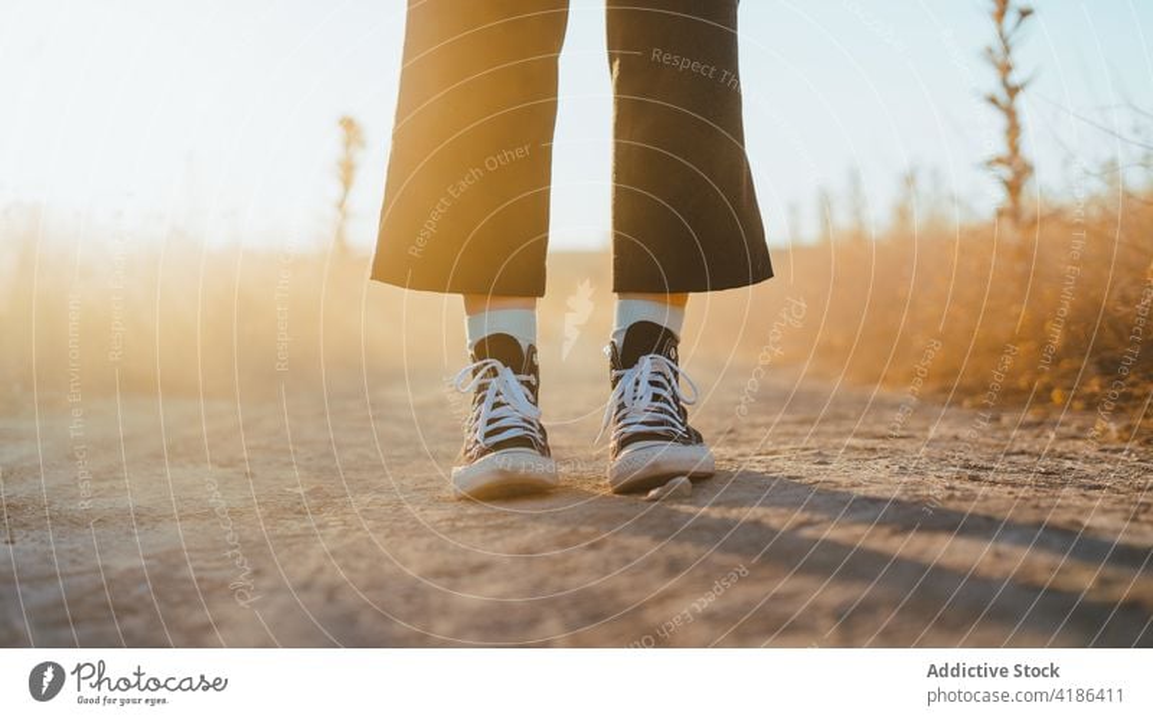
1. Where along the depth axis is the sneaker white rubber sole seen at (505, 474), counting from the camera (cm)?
130.2
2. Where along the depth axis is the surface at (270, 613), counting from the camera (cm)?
103.6
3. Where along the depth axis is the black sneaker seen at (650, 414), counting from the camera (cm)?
134.1
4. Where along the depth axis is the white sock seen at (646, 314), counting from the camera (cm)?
137.5
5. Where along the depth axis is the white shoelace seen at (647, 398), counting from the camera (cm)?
134.9
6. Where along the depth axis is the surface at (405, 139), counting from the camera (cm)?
137.6
